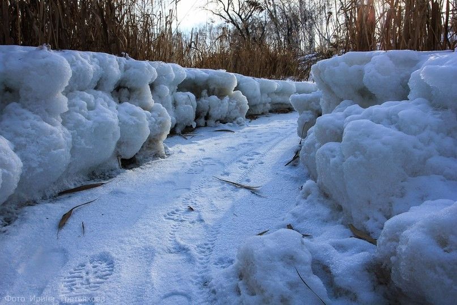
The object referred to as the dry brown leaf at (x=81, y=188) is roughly 0.3 m long.
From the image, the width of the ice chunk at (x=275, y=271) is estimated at 0.3 m.
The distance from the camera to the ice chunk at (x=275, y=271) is 1.1 m.
